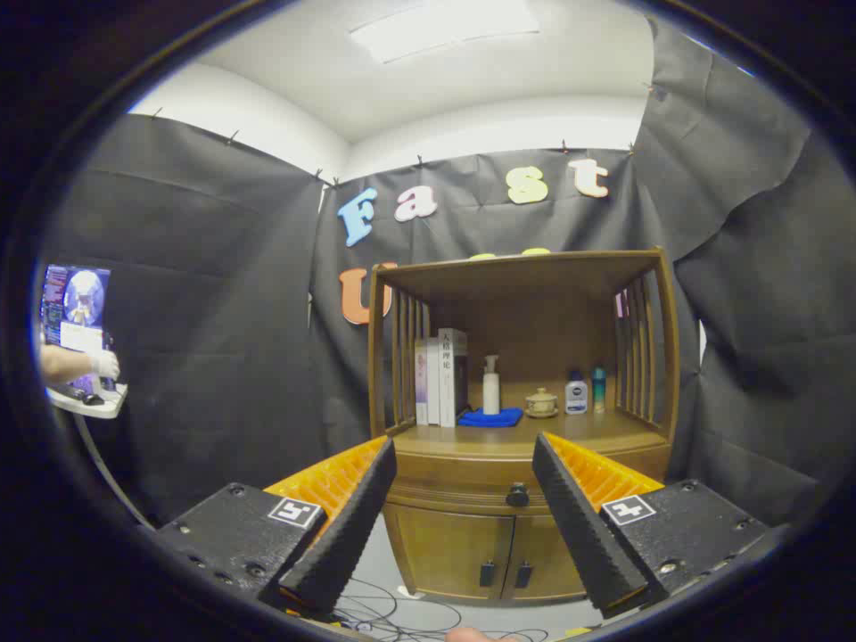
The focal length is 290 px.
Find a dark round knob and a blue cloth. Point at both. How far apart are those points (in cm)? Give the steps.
Dark round knob: pixel (515, 497), depth ≈ 38.3 cm
Blue cloth: pixel (504, 420), depth ≈ 64.8 cm
Gap across the image ≈ 6.5 cm
Depth gap = 64.8 - 38.3 = 26.5 cm
Total distance = √(gap across the image² + depth gap²) = √(6.5² + 26.5²) = 27.3 cm
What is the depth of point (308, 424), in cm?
108.3
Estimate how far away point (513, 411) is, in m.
0.721
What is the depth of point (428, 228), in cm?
135.8
